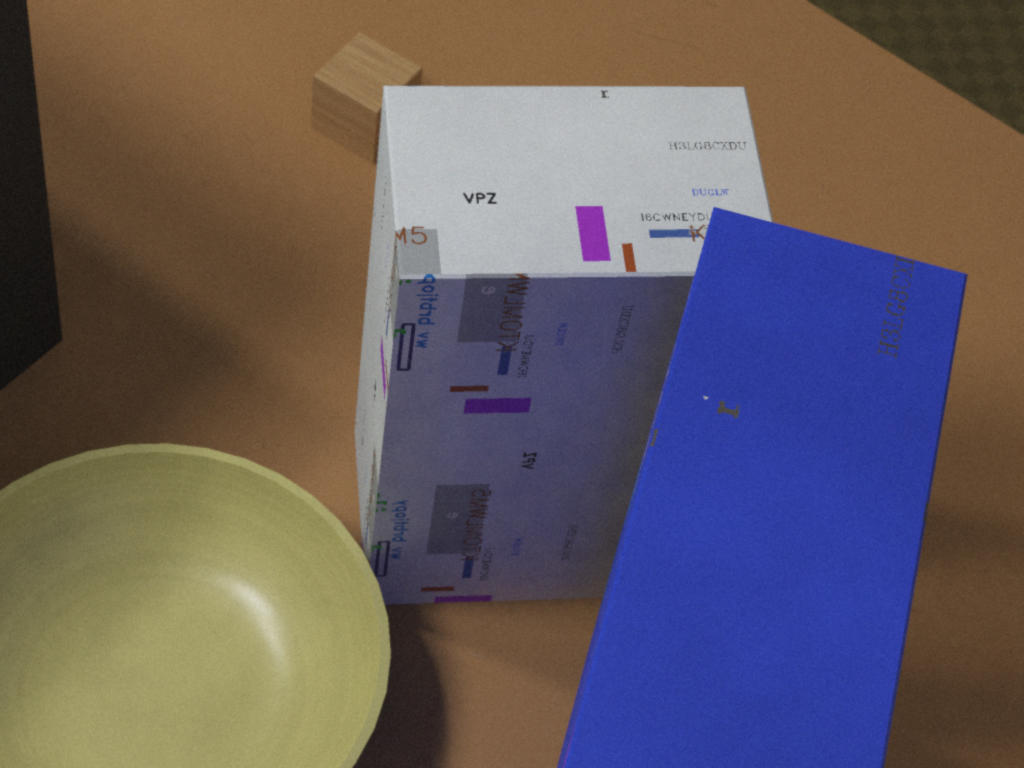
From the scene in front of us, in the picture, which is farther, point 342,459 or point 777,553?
point 342,459

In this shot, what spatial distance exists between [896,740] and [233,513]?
21.5 cm

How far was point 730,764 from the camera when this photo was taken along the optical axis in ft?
1.39

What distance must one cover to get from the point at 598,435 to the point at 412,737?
4.53 inches

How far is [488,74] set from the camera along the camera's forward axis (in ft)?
2.66

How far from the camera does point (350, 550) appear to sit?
2.136 ft

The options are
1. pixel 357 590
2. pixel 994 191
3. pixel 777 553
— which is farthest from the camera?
pixel 994 191

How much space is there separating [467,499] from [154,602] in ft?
0.35

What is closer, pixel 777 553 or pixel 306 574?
pixel 777 553

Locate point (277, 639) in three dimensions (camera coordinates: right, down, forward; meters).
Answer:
(-0.071, 0.077, 0.662)

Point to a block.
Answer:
(358, 93)

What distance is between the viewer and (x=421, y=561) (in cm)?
65.8

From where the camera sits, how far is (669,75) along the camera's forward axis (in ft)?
2.69

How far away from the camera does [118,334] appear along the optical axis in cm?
72.7

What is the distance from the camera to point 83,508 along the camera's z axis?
2.183 feet

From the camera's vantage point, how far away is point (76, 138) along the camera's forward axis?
2.537 ft

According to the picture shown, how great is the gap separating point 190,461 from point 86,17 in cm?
22.1

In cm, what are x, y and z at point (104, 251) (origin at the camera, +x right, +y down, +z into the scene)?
(-13.9, -4.5, 74.6)
